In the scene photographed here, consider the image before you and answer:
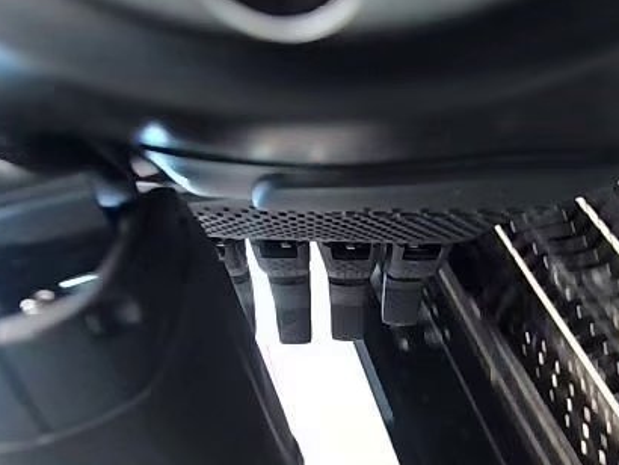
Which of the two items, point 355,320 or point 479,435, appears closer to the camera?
point 355,320

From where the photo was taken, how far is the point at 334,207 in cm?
6.9

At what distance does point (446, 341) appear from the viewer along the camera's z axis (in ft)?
1.178

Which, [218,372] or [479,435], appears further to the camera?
[479,435]

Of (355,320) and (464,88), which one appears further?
(355,320)

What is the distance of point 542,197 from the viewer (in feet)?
0.217

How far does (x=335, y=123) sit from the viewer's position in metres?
0.057

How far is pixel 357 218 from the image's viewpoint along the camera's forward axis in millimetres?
87

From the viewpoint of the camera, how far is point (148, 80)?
0.053 m

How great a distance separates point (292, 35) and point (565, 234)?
18.66 inches

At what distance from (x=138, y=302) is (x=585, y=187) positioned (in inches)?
2.42

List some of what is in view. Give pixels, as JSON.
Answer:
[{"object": "rack wires", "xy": [615, 376]}]

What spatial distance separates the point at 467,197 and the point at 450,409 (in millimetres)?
296

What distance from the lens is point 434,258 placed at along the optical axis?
12.7 cm

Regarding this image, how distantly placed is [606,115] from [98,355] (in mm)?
64

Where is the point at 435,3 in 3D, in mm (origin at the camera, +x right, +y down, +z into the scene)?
(13, -23, 49)

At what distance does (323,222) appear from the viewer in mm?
89

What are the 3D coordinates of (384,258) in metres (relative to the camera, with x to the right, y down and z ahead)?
(0.024, 0.009, 0.143)
